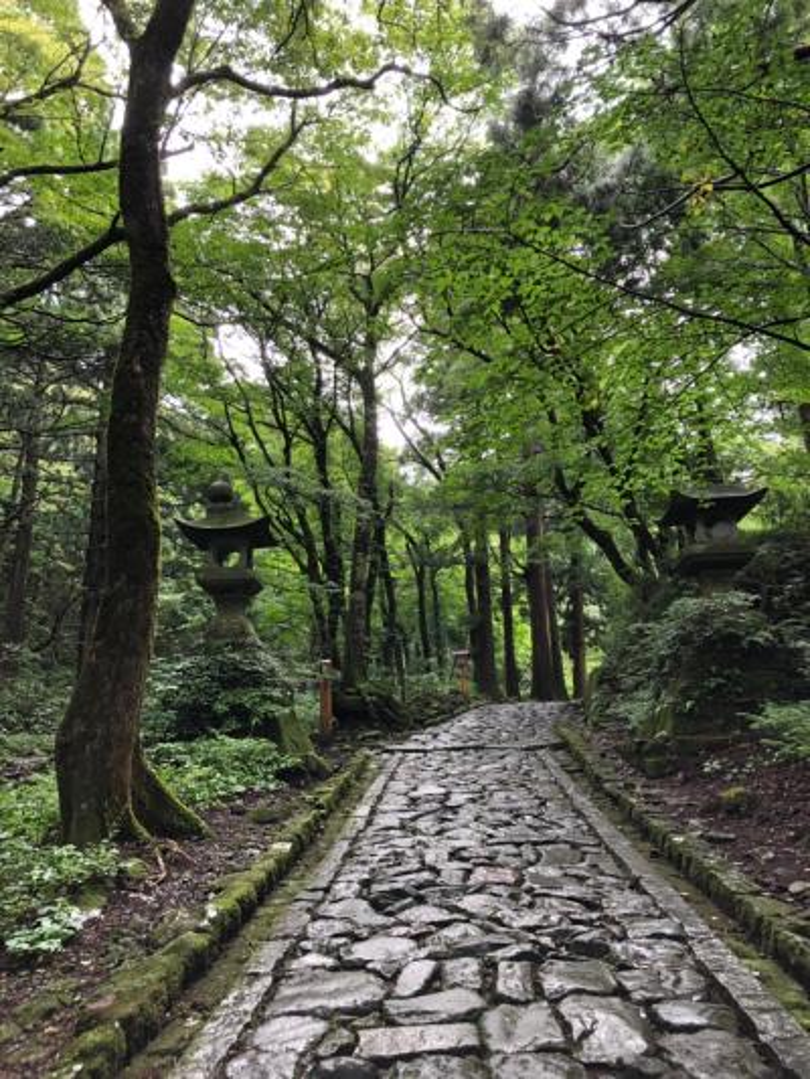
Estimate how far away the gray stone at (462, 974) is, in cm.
346.3
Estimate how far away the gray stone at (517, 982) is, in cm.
335.0
